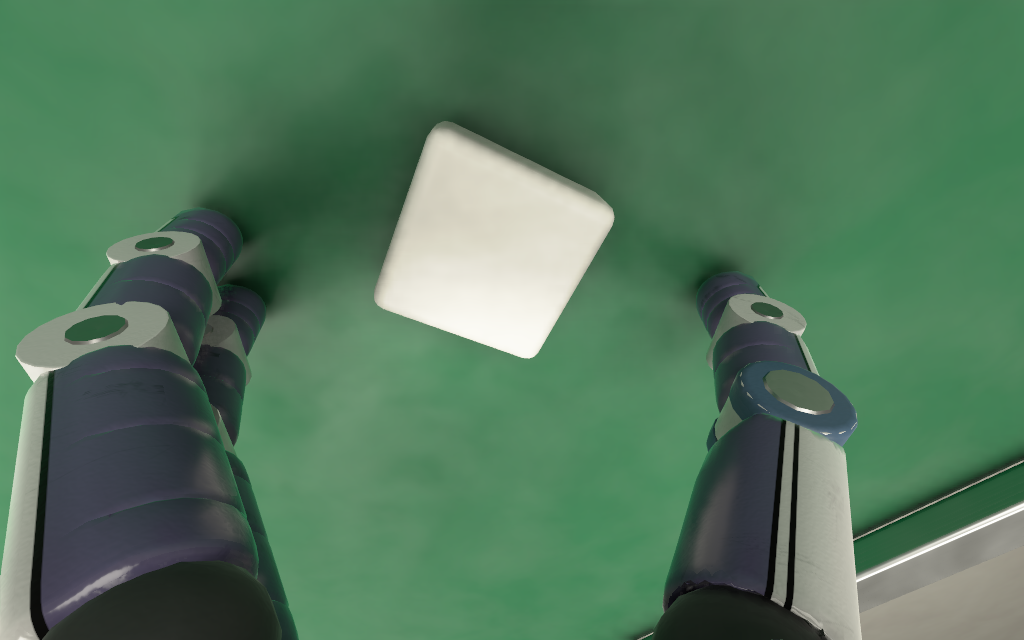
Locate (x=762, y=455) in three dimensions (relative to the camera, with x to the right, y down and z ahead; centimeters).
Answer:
(3.9, 2.1, 6.7)

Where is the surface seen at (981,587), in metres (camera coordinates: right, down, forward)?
(2.155, 1.228, 1.954)

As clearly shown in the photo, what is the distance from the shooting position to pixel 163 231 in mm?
98

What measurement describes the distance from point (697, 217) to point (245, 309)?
0.435ft

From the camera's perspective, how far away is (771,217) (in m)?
0.13

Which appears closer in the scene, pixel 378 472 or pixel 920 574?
pixel 378 472

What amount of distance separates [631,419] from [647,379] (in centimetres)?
2.0

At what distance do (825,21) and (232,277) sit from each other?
0.568 feet

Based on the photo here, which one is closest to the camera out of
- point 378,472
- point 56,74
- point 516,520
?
point 56,74

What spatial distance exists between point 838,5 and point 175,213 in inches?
7.02

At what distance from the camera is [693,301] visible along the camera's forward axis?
0.14m

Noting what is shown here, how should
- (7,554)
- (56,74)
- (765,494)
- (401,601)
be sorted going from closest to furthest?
(7,554) → (765,494) → (56,74) → (401,601)

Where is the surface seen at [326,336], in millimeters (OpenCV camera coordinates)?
(-61, 5, 139)

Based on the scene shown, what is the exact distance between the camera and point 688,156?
4.67 inches

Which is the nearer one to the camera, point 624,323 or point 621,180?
point 621,180

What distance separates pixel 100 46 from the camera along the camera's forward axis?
0.10 meters

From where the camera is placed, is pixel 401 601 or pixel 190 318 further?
pixel 401 601

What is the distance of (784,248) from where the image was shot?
0.13 meters

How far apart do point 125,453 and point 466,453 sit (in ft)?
0.43

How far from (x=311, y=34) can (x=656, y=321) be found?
0.12 metres

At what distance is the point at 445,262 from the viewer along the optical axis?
10.8cm

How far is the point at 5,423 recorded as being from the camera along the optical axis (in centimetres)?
14.7

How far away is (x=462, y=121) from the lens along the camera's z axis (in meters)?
0.11
